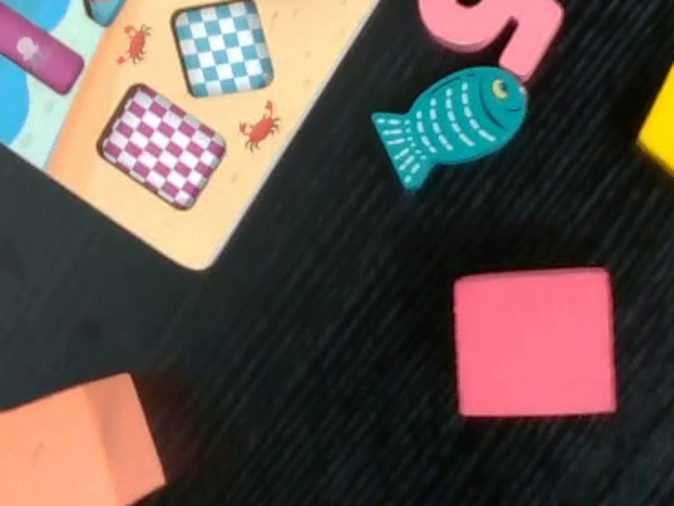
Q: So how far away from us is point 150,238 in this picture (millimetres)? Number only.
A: 305
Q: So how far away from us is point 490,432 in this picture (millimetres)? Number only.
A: 287
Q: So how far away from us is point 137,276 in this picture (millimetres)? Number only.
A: 307
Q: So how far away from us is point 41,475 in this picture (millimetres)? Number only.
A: 277
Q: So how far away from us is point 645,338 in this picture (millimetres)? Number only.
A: 282
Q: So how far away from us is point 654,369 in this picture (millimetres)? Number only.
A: 281
